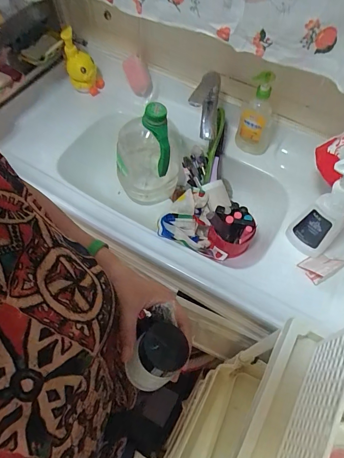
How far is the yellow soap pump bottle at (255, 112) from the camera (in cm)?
76.0
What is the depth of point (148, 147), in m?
0.737
